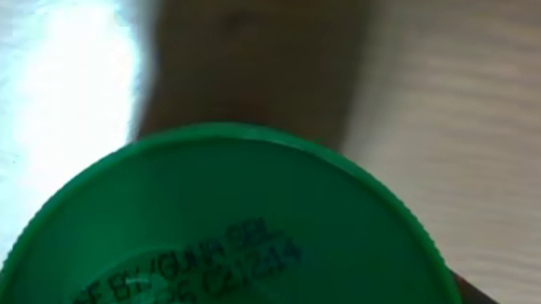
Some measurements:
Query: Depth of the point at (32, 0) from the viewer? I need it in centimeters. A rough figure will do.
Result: 12 centimeters
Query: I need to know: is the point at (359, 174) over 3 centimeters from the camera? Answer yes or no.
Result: yes
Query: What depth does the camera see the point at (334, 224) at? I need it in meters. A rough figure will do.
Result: 0.07 meters
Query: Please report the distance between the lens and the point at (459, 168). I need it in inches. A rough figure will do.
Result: 6 inches
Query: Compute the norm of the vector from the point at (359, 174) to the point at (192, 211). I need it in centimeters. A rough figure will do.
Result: 2 centimeters
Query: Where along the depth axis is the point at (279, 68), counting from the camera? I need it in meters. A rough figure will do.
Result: 0.14 meters
